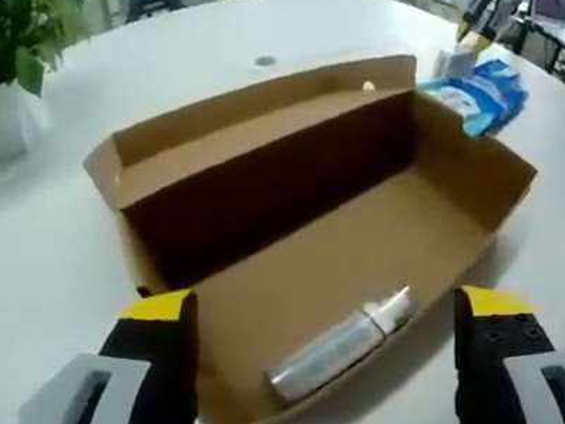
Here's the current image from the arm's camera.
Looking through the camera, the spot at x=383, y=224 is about 27.1 centimeters away.
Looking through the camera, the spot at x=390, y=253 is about 25.0 centimeters away.
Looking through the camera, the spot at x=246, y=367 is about 19.8 centimeters away.
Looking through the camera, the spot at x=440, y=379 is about 18.0 centimeters away.
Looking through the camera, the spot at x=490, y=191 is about 23.8 centimeters away.
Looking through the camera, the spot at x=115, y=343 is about 8.1 centimeters away.
